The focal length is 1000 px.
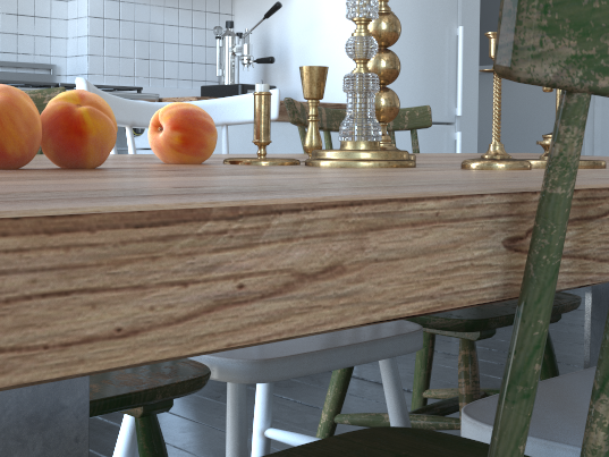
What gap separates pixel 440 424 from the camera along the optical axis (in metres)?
1.83

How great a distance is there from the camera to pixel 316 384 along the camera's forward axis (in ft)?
10.1

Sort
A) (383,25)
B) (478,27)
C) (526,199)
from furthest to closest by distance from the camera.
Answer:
(478,27), (383,25), (526,199)

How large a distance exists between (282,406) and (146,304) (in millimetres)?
2483

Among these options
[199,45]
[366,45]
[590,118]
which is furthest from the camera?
[590,118]

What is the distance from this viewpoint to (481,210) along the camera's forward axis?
549 millimetres

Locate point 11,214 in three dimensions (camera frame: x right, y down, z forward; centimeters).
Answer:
(-10, 0, 35)

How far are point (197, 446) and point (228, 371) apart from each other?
1112 mm

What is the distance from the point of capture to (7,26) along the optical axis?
3.55m

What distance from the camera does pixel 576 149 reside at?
19.9 inches

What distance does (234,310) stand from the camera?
0.42 meters

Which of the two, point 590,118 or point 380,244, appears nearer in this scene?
point 380,244

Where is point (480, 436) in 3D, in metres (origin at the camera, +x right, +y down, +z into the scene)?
(0.19, 0.22, 1.11)

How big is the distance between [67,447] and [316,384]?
8.39ft

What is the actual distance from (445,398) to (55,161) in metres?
1.35

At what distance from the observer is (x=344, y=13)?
3726 mm

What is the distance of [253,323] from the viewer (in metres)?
0.43

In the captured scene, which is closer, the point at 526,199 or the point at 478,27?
the point at 526,199

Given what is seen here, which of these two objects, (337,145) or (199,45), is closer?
(337,145)

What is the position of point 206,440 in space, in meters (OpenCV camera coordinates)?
(-0.24, 0.52, 2.49)

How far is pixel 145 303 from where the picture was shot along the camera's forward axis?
0.39 metres

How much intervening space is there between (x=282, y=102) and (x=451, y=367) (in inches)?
41.3

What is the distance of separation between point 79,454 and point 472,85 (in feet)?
12.9
